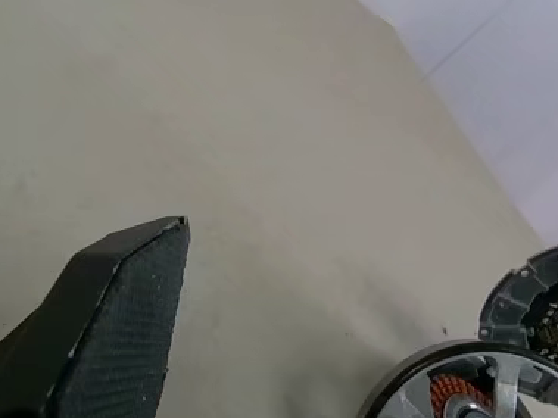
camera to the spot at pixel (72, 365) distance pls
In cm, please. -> Roughly 6.4 centimetres from the viewpoint.
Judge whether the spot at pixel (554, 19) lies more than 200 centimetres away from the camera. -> No.
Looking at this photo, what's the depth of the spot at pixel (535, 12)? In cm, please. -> 78.9 centimetres or so.
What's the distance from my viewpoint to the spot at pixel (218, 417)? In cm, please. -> Looks like 18.2 centimetres.
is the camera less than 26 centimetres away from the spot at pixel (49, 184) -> Yes.
